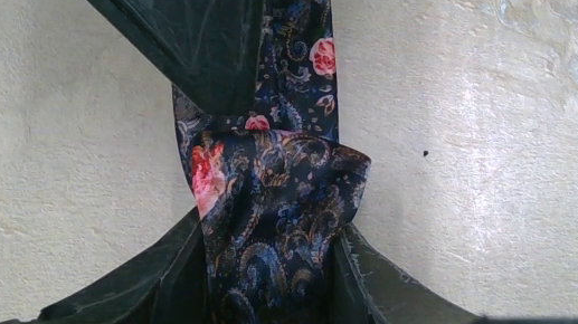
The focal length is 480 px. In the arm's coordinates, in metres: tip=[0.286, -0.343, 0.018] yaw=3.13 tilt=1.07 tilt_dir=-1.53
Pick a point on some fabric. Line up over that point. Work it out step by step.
Fabric: pixel (275, 178)
Where the gripper would land: (272, 217)
Error right in the picture ≈ 0.004 m
Error up in the picture ≈ 0.008 m
Picture right, in the arm's axes = (cos(yaw), sin(yaw)) = (cos(3.13), sin(3.13)) = (-1.000, 0.012)
Picture up, in the arm's axes = (-sin(yaw), cos(yaw)) = (-0.012, -1.000)
Move = error right × picture right + error up × picture up = 0.004 × (-1.000, 0.012) + 0.008 × (-0.012, -1.000) = (-0.004, -0.008) m
New position = tip + move = (0.286, -0.343) + (-0.004, -0.008) = (0.282, -0.351) m
Length of the move = √((-0.004)² + (-0.008)²) = 0.009 m
Lined up to begin with (within 0.02 m)? 0.009 < 0.02, so yes
